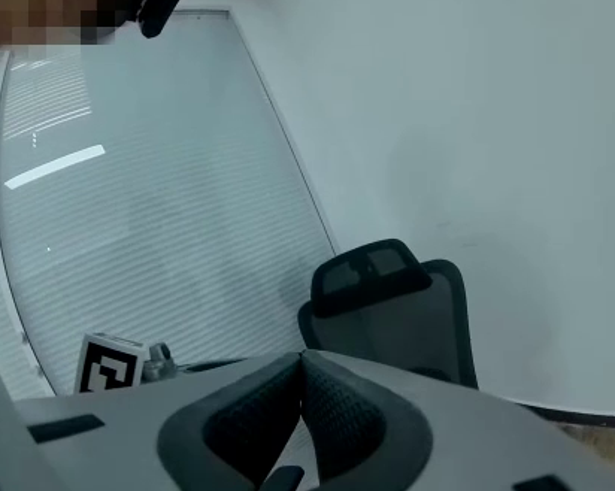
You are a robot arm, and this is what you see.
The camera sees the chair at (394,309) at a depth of 632 millimetres.
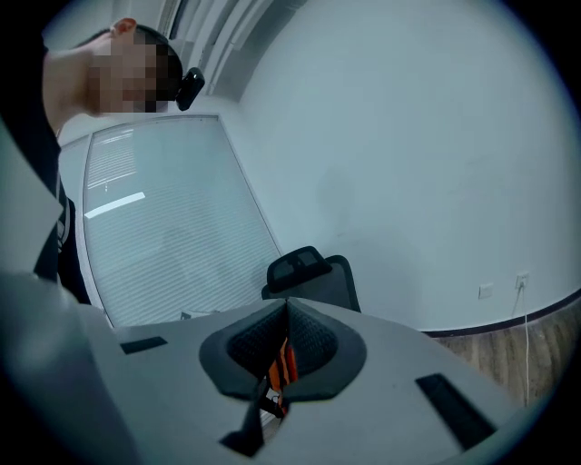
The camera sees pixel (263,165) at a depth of 1103 millimetres.
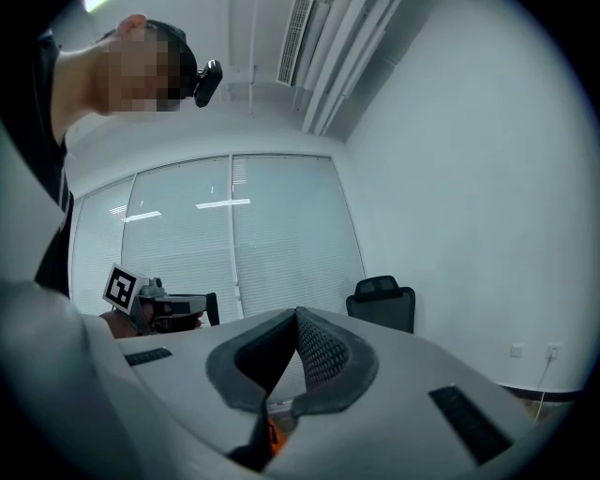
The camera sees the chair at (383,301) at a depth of 906 millimetres.
